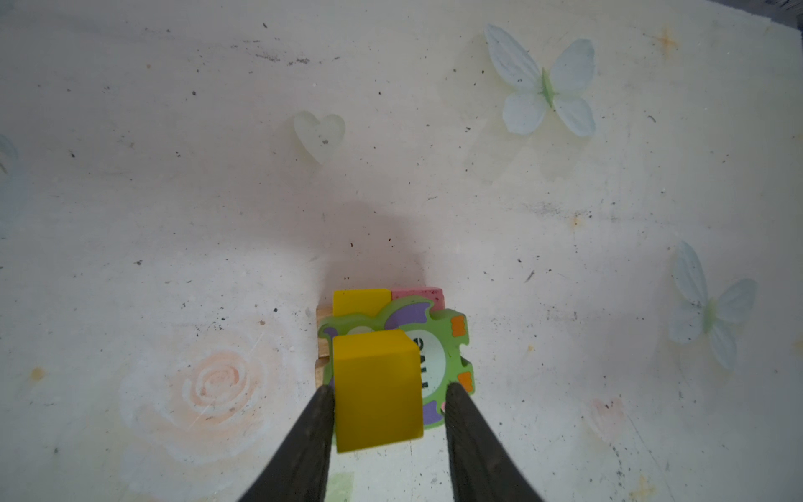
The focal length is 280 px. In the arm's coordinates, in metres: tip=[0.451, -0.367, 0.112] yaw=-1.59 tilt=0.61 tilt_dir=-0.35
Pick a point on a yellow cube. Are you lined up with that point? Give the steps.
Yellow cube: at (377, 359)
Spot straight below the gripper: (388, 402)
Gap right in the picture ≈ -0.004 m
Gap up in the picture ≈ 0.013 m
Picture right, in the arm's axes = (cos(yaw), sin(yaw)) = (cos(-1.59), sin(-1.59)) = (-0.019, -1.000)
Picture up, in the arm's axes = (-sin(yaw), cos(yaw)) = (1.000, -0.019)
Move = gap right · picture right + gap up · picture up = -0.004 · (-0.019, -1.000) + 0.013 · (1.000, -0.019) = (0.013, 0.004) m
Goal = tip + move = (0.451, -0.367) + (0.013, 0.004) = (0.464, -0.363) m
Length of the move = √(0.013² + 0.004²) = 0.014 m
Lined up (within 0.02 m)? 0.014 < 0.02, so yes
